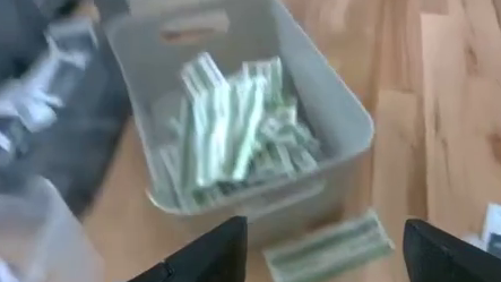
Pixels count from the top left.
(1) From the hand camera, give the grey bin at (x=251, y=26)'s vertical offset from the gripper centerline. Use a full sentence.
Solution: To line the gripper up with the grey bin at (x=251, y=26) in its own frame, it must move 7.2 centimeters up.
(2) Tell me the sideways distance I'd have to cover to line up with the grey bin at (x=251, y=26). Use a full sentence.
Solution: The left/right gap between the gripper fingers and the grey bin at (x=251, y=26) measures 5.1 centimeters left.
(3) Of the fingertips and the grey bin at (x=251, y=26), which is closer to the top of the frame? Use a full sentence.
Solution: The grey bin at (x=251, y=26) is closer to the top edge than the fingertips.
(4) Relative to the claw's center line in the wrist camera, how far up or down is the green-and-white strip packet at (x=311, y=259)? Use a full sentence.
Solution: The gripper-frame vertical offset from the gripper line to the green-and-white strip packet at (x=311, y=259) comes out to 8.3 centimeters down.
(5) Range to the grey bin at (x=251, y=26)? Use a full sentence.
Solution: The grey bin at (x=251, y=26) lies at roughly 32.8 centimeters from the camera.
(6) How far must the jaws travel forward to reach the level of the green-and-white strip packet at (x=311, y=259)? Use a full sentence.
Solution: Moving straight along its axis, the tool tip reaches the level of the green-and-white strip packet at (x=311, y=259) after 12.2 centimeters.
